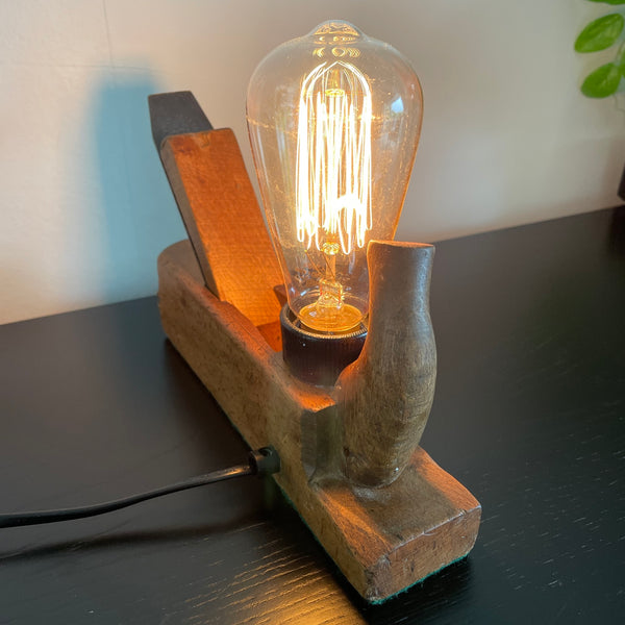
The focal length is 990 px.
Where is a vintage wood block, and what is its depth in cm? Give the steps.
Pixel: (311, 442)
Edges: (158, 260), (436, 570)
Span in pixels = √((436 − 158)² + (570 − 260)²) = 416 px
Physical span ≈ 14.7 cm
Depth = focal length × physical span / span in pixels = 990 × 14.7 / 416 = 35.0 cm
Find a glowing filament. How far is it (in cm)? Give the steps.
Pixel: (333, 158)
Edges: (333, 252), (335, 63)
Span in pixels = √((335 − 333)² + (252 − 63)²) = 189 px
Physical span ≈ 7.0 cm
Depth = focal length × physical span / span in pixels = 990 × 7.0 / 189 = 36.7 cm
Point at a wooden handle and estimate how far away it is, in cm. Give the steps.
Pixel: (391, 368)
Edges: (372, 484), (407, 243)
Span in pixels = √((407 − 372)² + (484 − 243)²) = 244 px
Physical span ≈ 7.9 cm
Depth = focal length × physical span / span in pixels = 990 × 7.9 / 244 = 32.1 cm
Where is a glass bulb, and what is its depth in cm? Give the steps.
Pixel: (331, 161)
Edges: (325, 330), (338, 21)
Span in pixels = √((338 − 325)² + (330 − 21)²) = 309 px
Physical span ≈ 11.4 cm
Depth = focal length × physical span / span in pixels = 990 × 11.4 / 309 = 36.5 cm
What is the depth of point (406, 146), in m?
0.368
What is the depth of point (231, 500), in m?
0.369
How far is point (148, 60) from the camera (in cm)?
47.5
